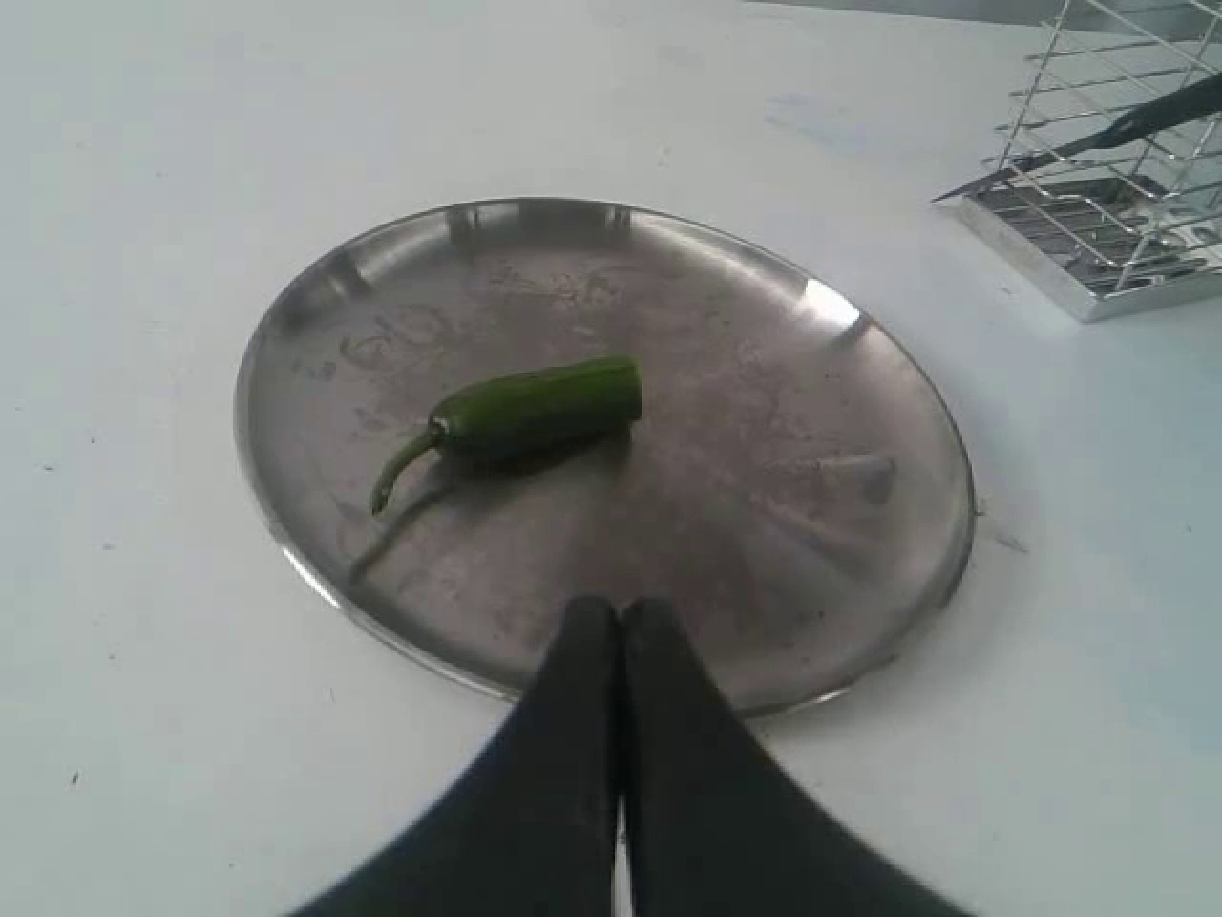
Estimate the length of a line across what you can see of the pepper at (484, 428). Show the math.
True size: about 9.0 cm
Endpoints: (392, 459), (641, 377)
Apparent size = sqrt((641 - 392)^2 + (459 - 377)^2) = 262 px
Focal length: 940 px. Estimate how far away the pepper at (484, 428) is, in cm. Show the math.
Depth = focal length * true size / apparent size = 940 * 9.0 / 262 = 32.3 cm
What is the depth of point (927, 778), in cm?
26.1
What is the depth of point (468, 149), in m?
0.480
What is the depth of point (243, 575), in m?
0.267
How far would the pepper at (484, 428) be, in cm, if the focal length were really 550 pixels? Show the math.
Depth = focal length * true size / apparent size = 550 * 9.0 / 262 = 18.9 cm
